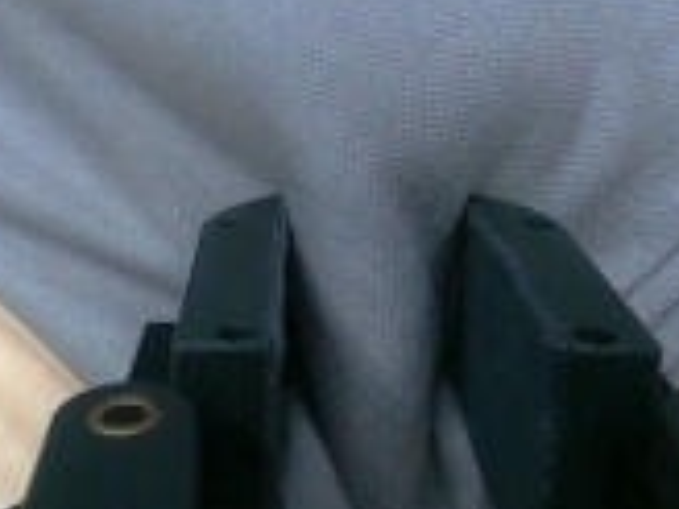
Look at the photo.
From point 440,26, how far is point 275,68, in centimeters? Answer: 1.8cm.
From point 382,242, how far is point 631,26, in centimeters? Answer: 4.0cm.
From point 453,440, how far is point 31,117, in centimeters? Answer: 6.1cm.
